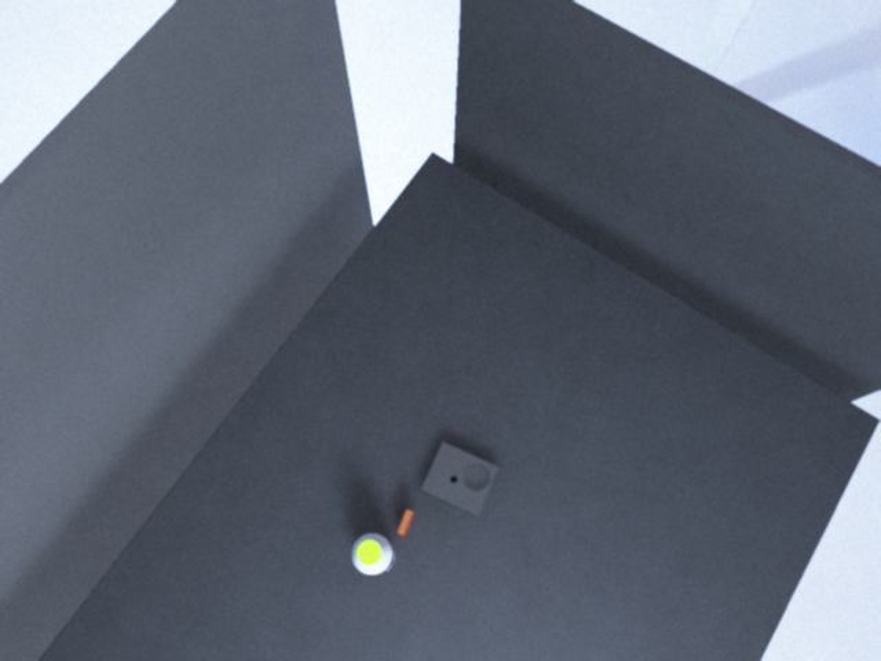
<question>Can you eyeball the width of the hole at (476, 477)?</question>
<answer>approximately 0.037m</answer>
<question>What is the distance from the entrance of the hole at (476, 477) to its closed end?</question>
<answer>approximately 0.012m</answer>
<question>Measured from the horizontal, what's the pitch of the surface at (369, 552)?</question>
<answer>approximately 0 degrees</answer>
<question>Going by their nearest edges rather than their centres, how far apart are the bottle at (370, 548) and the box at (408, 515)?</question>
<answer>approximately 0.015m</answer>
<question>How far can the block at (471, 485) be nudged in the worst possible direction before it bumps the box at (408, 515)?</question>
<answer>approximately 0.033m</answer>
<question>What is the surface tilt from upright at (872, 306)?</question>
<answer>approximately 0 degrees</answer>
